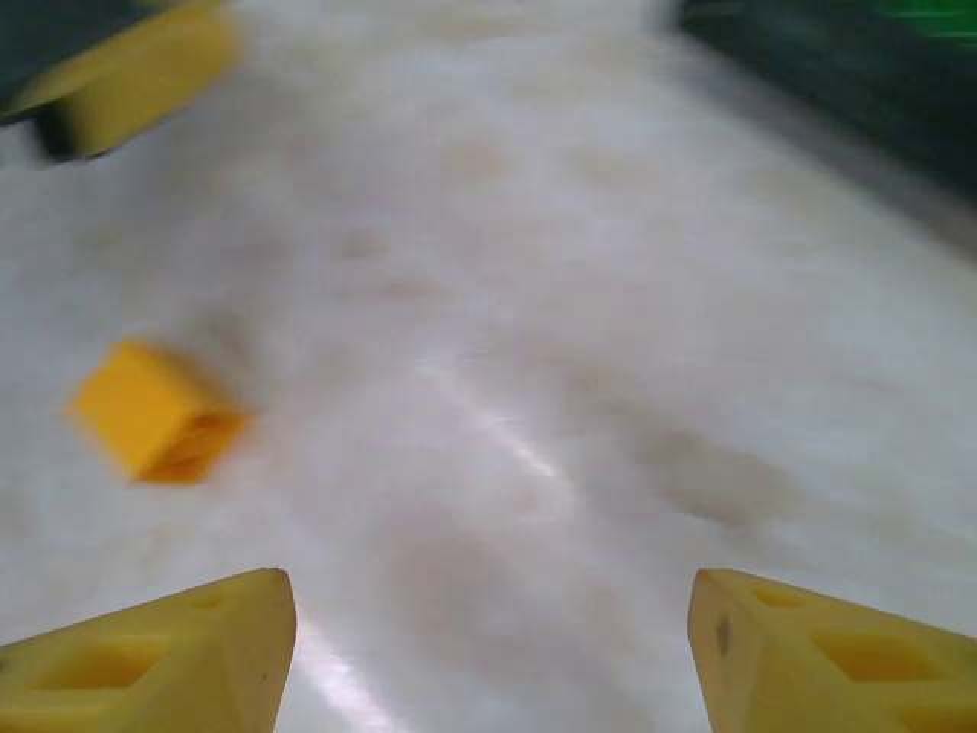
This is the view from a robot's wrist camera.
<question>Would lifting the yellow-orange lego located at column 157, row 413 straight up in the picture leave it on the right side of the image?
A: yes
B: no</question>
<answer>B</answer>
<question>If the camera swivels sideways, in which direction, right or left, does the yellow-orange lego located at column 157, row 413 get centred before it is lost?
A: left
B: right</question>
<answer>A</answer>
